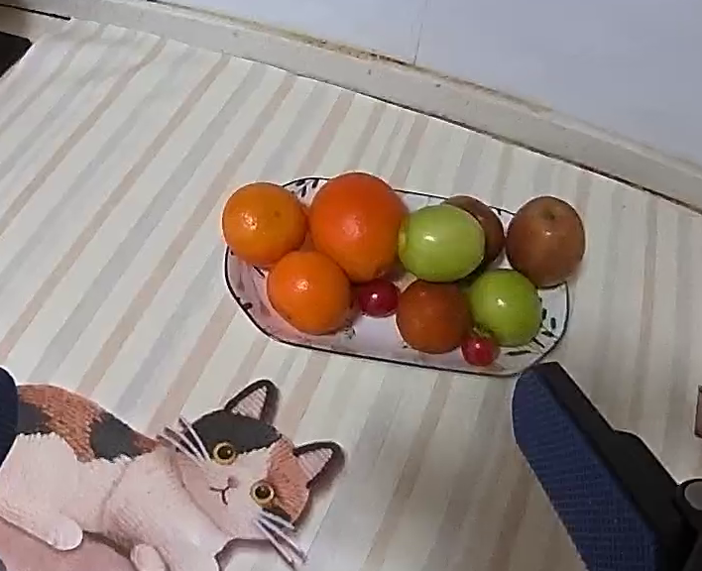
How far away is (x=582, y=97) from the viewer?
547mm

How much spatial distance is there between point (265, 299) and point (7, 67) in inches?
16.93

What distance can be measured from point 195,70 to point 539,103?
365mm

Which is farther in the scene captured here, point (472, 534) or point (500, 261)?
point (500, 261)

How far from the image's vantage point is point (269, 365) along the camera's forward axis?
0.454m

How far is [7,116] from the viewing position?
1.801 ft

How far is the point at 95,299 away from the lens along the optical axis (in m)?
0.460

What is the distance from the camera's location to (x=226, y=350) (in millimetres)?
455

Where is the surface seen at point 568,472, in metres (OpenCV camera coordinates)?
(0.039, 0.034, 0.100)

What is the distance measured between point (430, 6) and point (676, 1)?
0.756 feet

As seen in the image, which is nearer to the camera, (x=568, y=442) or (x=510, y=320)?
(x=568, y=442)

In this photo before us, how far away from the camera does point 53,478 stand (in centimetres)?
38.4

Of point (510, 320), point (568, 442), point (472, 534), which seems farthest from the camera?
point (510, 320)

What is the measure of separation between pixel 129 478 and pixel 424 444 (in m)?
0.211

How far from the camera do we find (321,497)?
0.408m

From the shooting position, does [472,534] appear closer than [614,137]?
Yes

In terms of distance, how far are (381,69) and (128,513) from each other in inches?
18.32

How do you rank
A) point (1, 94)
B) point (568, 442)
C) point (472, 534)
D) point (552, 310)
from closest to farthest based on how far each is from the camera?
point (568, 442) → point (472, 534) → point (552, 310) → point (1, 94)

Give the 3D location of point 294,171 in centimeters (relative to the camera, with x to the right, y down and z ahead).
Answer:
(-5.1, -10.5, 55.4)

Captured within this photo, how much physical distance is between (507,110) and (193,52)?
348 millimetres

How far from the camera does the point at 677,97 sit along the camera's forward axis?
506mm

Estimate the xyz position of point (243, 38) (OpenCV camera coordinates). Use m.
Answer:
(-0.111, -0.262, 0.602)

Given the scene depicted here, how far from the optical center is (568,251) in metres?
0.446
